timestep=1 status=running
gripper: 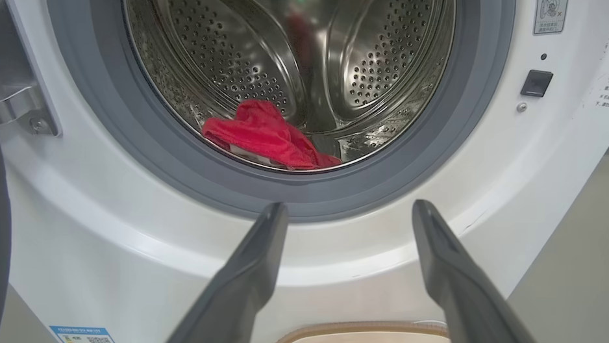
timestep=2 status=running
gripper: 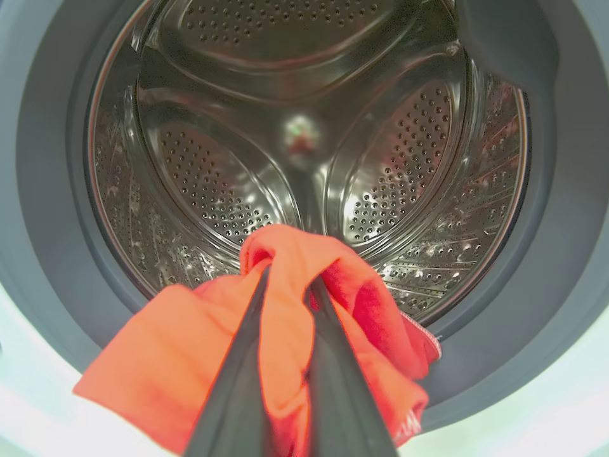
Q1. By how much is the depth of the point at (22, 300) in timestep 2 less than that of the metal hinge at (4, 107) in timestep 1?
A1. 0.074 m

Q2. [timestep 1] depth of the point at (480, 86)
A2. About 0.248 m

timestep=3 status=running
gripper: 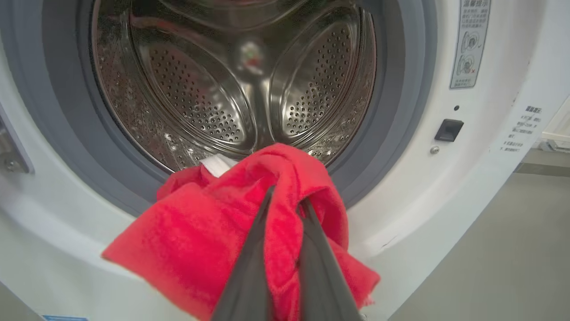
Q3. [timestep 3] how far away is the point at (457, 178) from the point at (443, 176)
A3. About 0.015 m

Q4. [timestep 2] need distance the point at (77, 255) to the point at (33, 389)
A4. About 0.106 m

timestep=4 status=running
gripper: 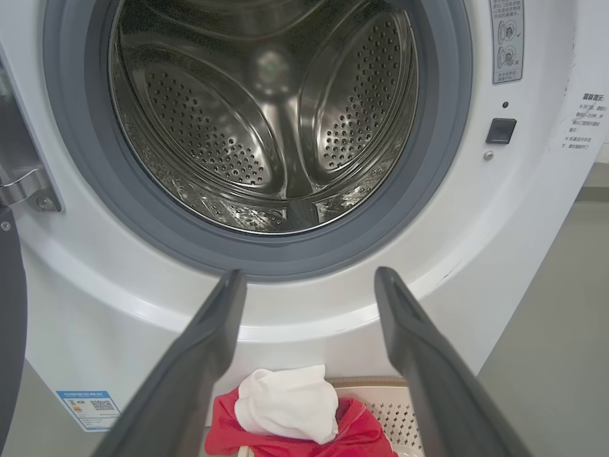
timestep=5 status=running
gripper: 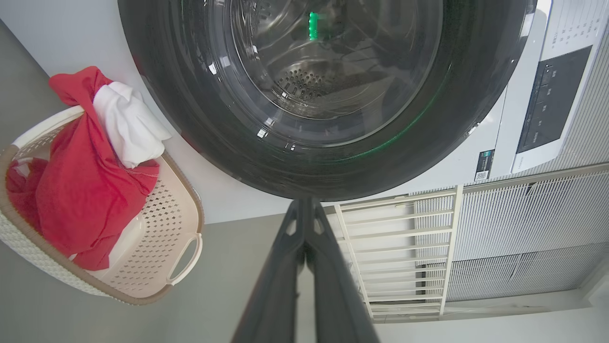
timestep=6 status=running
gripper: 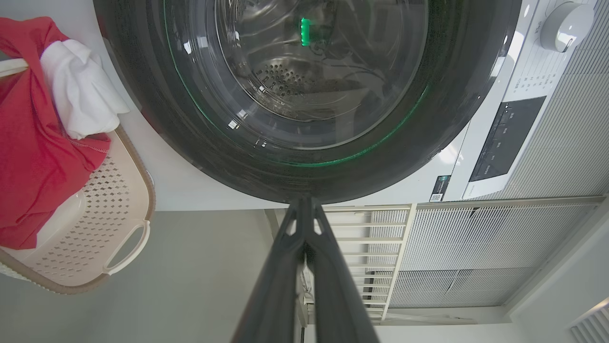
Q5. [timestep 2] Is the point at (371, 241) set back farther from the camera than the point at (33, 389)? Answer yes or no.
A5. Yes

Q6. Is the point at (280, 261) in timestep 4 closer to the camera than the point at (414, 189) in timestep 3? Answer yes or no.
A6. No

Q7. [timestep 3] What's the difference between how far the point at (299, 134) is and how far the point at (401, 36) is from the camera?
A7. About 0.381 m

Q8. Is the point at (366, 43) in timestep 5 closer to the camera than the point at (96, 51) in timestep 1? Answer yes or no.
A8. No

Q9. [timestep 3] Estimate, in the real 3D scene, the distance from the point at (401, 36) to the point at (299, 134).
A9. About 0.384 m

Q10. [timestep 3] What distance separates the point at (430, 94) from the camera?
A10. About 0.182 m

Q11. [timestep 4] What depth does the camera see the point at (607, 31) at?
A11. About 0.232 m

